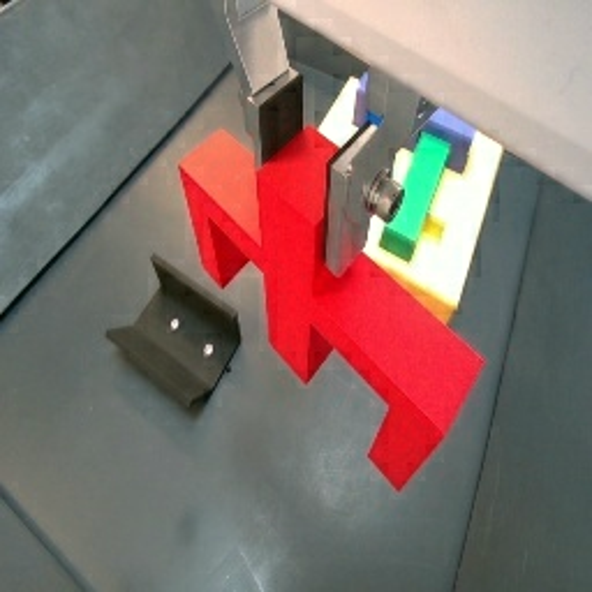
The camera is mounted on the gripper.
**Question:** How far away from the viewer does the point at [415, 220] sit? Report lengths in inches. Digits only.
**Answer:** 15.5

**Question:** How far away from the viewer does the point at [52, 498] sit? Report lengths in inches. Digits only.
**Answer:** 14.0

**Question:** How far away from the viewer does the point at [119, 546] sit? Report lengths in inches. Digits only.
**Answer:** 13.3

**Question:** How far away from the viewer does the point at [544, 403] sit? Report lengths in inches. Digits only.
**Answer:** 14.4

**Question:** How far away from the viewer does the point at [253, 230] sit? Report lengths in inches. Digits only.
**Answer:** 6.7

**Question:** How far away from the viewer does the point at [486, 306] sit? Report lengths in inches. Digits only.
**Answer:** 17.4

